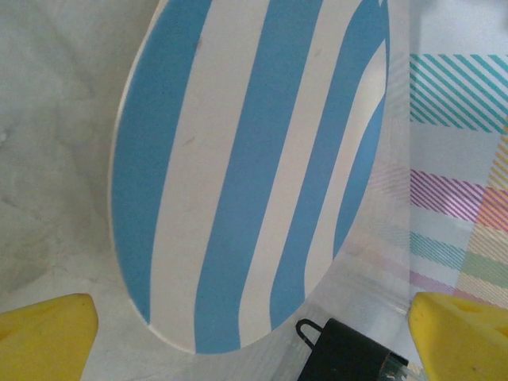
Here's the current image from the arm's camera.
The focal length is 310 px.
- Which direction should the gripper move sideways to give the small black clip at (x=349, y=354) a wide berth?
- Left
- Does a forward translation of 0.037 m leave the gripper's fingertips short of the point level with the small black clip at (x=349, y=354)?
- Yep
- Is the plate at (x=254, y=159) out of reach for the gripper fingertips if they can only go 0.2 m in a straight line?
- Nope
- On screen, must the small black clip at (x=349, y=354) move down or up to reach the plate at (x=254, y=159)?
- Up
